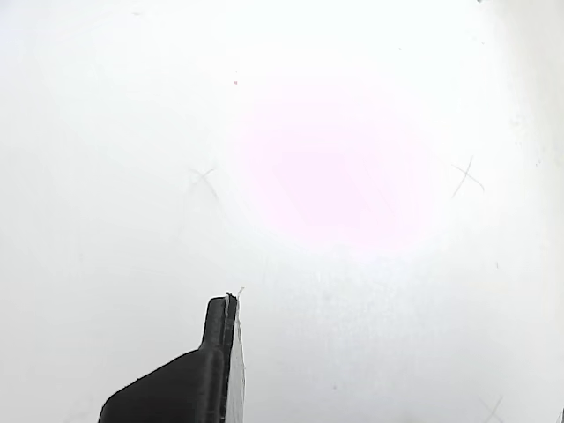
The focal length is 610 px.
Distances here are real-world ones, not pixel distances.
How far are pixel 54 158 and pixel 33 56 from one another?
2.43 inches

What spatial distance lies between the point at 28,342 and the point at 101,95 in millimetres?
107

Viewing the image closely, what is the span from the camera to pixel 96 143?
0.756 feet

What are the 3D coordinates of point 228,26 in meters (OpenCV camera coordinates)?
(-0.031, -0.084, 0.261)

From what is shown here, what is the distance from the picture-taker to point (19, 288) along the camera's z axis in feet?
0.679

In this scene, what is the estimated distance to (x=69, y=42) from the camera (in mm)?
255

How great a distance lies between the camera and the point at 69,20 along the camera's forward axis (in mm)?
260

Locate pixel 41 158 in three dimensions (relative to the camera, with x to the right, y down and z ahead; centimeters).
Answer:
(-10.5, -2.3, 22.8)

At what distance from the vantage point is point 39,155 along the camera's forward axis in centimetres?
22.9

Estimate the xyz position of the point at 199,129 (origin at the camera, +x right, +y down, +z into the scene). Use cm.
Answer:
(-3.9, -3.4, 23.8)

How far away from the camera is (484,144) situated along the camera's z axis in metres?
0.244

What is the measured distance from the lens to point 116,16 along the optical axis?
10.30 inches

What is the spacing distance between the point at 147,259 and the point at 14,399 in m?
0.077

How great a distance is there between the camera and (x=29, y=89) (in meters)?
0.244

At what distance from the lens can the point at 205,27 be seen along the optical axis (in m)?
0.261
